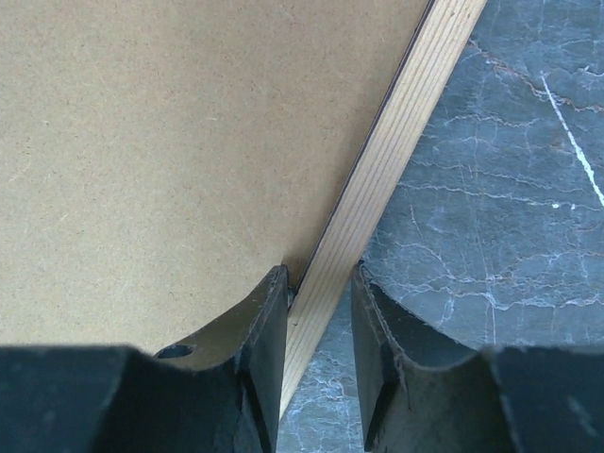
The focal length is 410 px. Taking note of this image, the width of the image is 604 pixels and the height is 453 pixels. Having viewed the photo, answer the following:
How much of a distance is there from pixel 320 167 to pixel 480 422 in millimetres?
117

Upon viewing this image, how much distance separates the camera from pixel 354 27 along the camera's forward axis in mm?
135

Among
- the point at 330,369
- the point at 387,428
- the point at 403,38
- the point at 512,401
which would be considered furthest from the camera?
the point at 330,369

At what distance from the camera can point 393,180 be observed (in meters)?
0.140

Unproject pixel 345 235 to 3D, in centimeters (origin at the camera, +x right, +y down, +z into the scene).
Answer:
(1.6, 0.3, 14.4)

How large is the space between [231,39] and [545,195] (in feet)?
0.428

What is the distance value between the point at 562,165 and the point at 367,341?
4.58 inches

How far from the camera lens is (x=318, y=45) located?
0.137m

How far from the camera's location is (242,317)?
9.5 cm

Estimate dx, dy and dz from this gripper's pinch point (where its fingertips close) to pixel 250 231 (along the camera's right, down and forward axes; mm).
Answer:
(-25, -15, 2)

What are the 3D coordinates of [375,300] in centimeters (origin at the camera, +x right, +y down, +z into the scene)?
(1.9, 1.9, 10.4)

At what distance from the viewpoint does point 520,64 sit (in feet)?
0.476

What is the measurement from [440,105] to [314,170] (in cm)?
5.3

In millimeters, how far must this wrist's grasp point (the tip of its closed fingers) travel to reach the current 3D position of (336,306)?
14

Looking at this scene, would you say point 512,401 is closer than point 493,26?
Yes

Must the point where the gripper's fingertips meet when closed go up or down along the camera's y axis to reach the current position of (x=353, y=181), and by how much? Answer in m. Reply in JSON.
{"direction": "up", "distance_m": 0.033}

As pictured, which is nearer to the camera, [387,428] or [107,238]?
[387,428]

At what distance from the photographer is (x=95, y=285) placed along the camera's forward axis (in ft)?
0.517

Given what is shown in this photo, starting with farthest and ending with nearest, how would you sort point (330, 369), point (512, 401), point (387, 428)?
point (330, 369)
point (387, 428)
point (512, 401)

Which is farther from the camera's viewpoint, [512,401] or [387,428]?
[387,428]

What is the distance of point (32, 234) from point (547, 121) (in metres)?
0.197

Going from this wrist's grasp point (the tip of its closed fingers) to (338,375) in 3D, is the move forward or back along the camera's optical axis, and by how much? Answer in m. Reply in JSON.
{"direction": "forward", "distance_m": 0.024}

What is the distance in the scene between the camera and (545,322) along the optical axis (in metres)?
0.165

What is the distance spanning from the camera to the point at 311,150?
0.144 metres

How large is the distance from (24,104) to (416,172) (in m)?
0.141

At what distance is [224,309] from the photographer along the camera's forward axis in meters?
0.158

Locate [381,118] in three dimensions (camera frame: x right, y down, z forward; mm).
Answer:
(27, -36, 135)
